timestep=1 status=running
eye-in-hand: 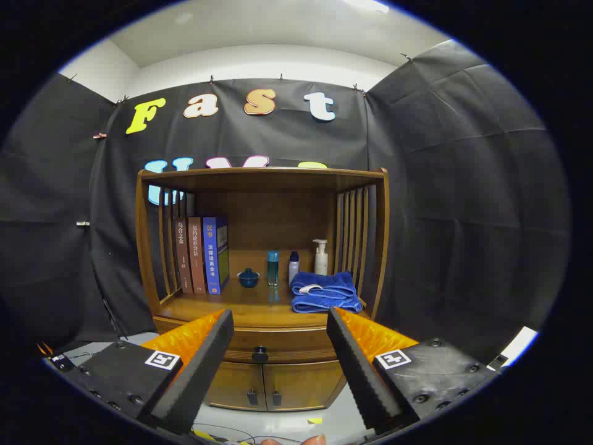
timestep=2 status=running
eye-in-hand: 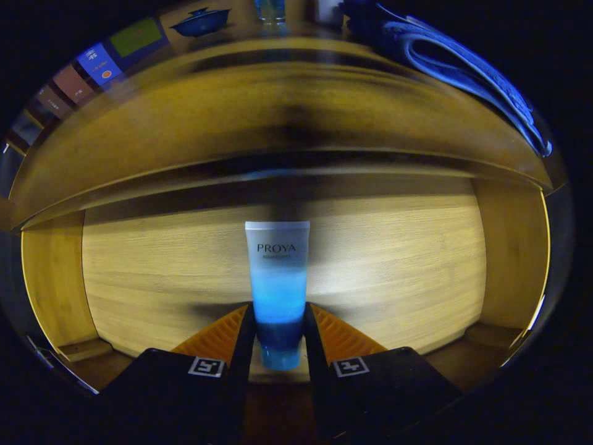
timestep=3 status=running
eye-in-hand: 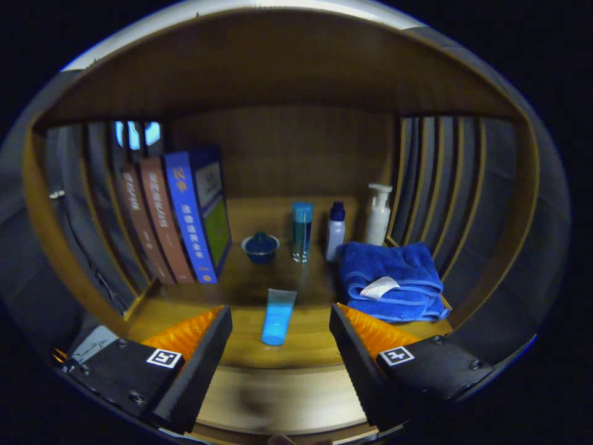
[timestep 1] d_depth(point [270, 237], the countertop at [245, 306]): 0.249m
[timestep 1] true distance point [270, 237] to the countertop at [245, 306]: 0.321m
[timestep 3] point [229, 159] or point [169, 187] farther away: Point [229, 159]
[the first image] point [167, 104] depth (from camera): 0.934m
